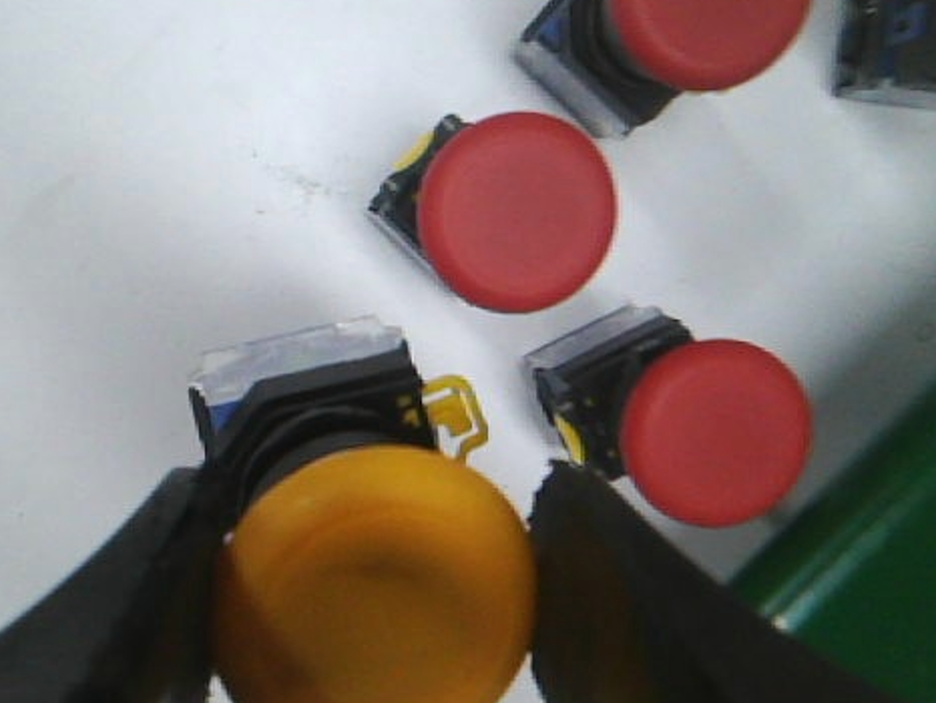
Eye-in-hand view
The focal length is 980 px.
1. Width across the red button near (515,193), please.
approx. 38 mm
